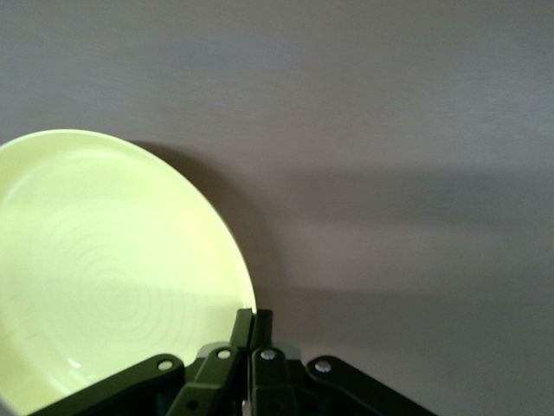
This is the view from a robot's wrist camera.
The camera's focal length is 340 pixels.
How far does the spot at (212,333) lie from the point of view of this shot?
About 18.2 cm.
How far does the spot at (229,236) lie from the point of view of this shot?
About 15.5 cm.
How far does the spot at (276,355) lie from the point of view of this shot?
About 11.7 cm.
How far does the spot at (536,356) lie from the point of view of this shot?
About 19.6 cm.
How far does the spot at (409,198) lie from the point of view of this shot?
About 18.1 cm.
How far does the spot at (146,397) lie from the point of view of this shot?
About 9.8 cm.
